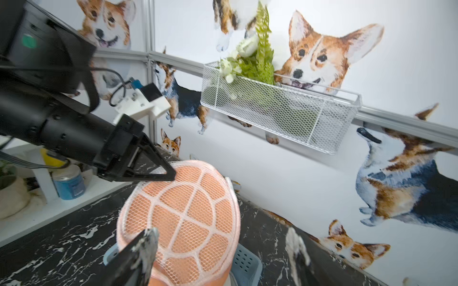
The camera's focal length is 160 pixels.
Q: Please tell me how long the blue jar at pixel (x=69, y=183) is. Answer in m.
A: 0.093 metres.
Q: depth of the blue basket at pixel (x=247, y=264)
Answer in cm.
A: 41.0 centimetres.
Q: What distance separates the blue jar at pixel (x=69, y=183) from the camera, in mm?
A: 484 millimetres.
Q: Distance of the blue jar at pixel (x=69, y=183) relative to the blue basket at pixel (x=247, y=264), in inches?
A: 22.1 inches.
